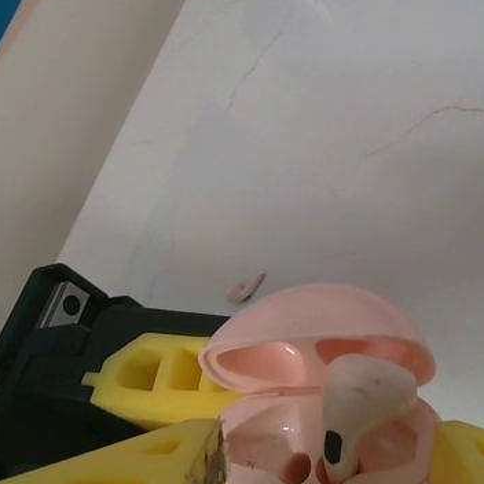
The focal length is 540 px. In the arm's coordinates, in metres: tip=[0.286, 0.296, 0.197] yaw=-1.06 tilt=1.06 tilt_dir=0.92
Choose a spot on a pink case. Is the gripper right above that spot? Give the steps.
Pink case: at (272, 352)
Spot straight below the gripper: (331, 446)
Gap right in the picture: about -0.014 m
Gap up in the picture: about 0.019 m
Picture right, in the arm's axes = (cos(yaw), sin(yaw)) = (cos(-1.06), sin(-1.06)) = (0.489, -0.872)
Picture up, in the arm's axes = (-sin(yaw), cos(yaw)) = (0.872, 0.489)
Move = gap right * picture right + gap up * picture up = -0.014 * (0.489, -0.872) + 0.019 * (0.872, 0.489) = (0.010, 0.021) m
Target = tip + move = (0.286, 0.296) + (0.010, 0.021) = (0.296, 0.317) m
Length of the move = sqrt(0.010^2 + 0.021^2) = 0.023 m
Lined up (within 0.02 m)? 0.023 >= 0.02, so no
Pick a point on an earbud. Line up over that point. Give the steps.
Earbud: at (370, 391)
Spot straight below the gripper: (331, 446)
Gap right in the picture: about 0.009 m
Gap up in the picture: about 0.009 m
Picture right, in the arm's axes = (cos(yaw), sin(yaw)) = (cos(-1.06), sin(-1.06)) = (0.489, -0.872)
Picture up, in the arm's axes = (-sin(yaw), cos(yaw)) = (0.872, 0.489)
Move = gap right * picture right + gap up * picture up = 0.009 * (0.489, -0.872) + 0.009 * (0.872, 0.489) = (0.012, -0.003) m
Target = tip + move = (0.286, 0.296) + (0.012, -0.003) = (0.298, 0.293) m
Length of the move = sqrt(0.012^2 + (-0.003)^2) = 0.012 m
Lined up to begin with (within 0.02 m)? 0.012 < 0.02, so yes
